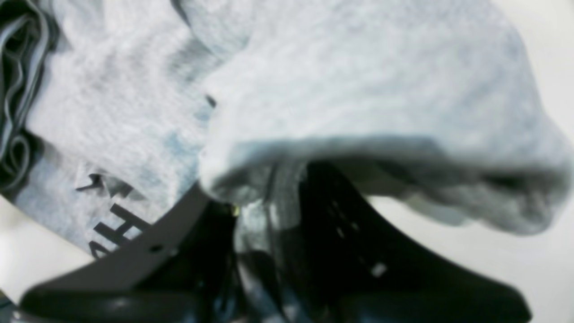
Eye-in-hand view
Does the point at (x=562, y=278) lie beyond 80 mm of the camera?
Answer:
yes
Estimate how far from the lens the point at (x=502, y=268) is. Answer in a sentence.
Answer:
The point at (x=502, y=268) appears at a camera distance of 119 mm.
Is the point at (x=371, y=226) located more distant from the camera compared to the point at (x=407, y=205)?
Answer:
no
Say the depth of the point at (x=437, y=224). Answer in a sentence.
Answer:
Along the camera's viewing axis, the point at (x=437, y=224) is 120 mm out.
